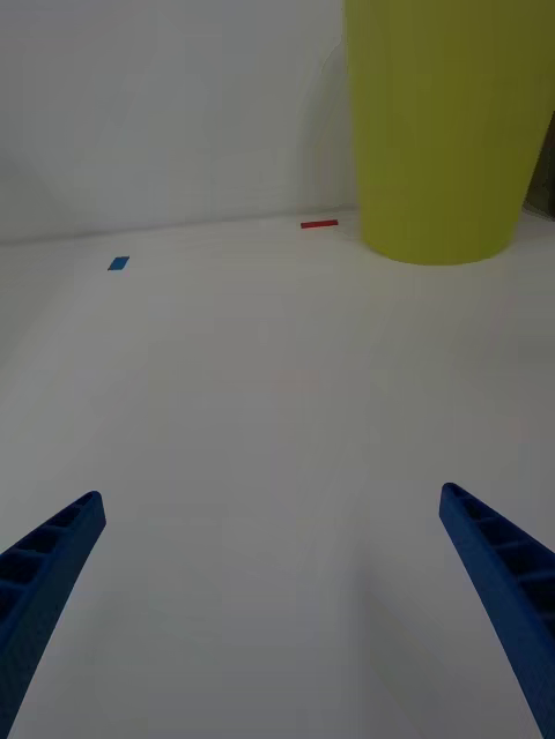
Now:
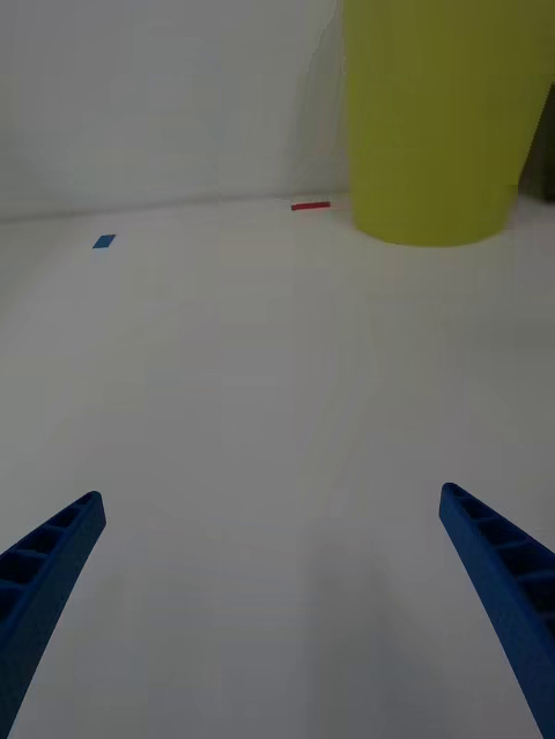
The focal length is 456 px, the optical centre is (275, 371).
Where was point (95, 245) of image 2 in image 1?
[110, 267]
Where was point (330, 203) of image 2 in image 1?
[337, 221]
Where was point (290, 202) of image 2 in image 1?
[300, 221]
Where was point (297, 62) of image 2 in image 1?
[304, 87]
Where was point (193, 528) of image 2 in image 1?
[212, 550]
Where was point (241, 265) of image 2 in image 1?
[252, 285]
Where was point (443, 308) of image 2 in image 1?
[451, 328]
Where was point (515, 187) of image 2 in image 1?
[520, 206]
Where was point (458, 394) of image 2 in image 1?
[466, 415]
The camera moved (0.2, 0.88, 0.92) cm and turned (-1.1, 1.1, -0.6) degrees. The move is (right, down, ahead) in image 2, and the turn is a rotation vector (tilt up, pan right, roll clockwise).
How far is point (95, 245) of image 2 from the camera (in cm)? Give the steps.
Match in image 1: (110, 267)
Lens distortion: small
Corrected for the turn = (110, 267) rotated by (1.1, -1.1, 0.6) degrees = (100, 255)
Parallax in y = 255 - 245 = 10 px
Pixels from centre = 255 - 371 = -116 px
Depth = (focal length · move down - pixels from centre · move ahead) / parallax = (456 · 0.88 - (-116) · 0.92) / 10 = (401.28 - (-106.72)) / 10 = 508 / 10 = 50.8 cm
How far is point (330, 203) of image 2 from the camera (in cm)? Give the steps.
Match in image 1: (337, 221)
Lens distortion: small
Corrected for the turn = (337, 221) rotated by (1.1, -1.1, 0.6) degrees = (330, 212)
Parallax in y = 212 - 203 = 9 px, too small to triangulate
Depth ≈ 55.2 cm
